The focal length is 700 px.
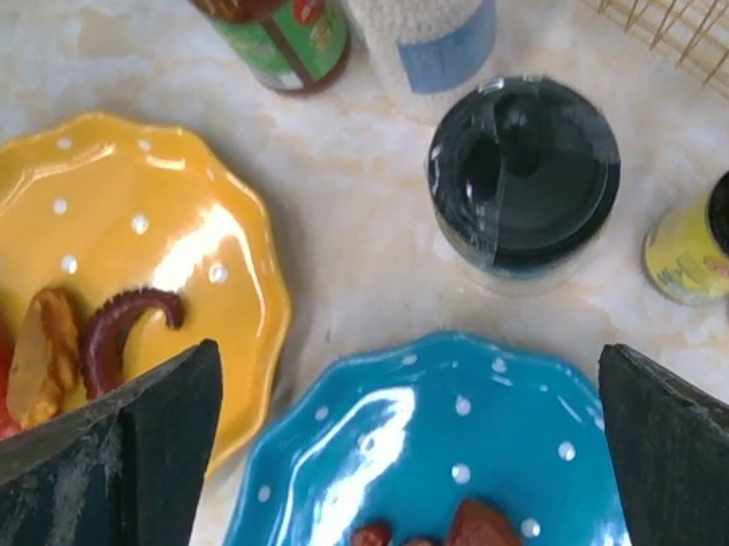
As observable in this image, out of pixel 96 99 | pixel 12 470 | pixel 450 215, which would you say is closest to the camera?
pixel 12 470

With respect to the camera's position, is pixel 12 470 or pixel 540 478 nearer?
pixel 12 470

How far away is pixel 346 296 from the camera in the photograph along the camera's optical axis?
33.9 cm

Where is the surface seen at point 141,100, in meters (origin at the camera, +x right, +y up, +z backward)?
(-0.115, 0.090, -0.373)

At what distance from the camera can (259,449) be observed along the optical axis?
0.31 meters

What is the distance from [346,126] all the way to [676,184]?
16.1 centimetres

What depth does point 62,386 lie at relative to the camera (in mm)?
323

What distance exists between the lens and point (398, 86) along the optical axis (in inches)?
11.68

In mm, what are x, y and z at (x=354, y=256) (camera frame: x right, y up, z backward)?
(-4, 8, -341)

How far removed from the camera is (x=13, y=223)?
36.8cm

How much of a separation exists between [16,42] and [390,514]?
1.039ft

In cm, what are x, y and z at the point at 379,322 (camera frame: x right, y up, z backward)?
(0.8, -2.3, -33.4)

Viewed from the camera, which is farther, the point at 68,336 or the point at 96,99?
the point at 96,99

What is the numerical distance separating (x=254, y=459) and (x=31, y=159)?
0.19 metres

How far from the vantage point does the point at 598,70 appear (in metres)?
0.33

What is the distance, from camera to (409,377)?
0.31m

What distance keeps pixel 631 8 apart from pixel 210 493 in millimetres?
308

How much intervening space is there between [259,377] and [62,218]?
134mm

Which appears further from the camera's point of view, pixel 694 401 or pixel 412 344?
pixel 412 344

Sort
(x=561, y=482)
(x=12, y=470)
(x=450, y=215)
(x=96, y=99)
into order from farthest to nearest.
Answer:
(x=96, y=99) → (x=561, y=482) → (x=450, y=215) → (x=12, y=470)

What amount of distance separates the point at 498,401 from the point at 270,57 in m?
0.18

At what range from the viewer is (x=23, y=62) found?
1.280 feet

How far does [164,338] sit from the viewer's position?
1.131ft
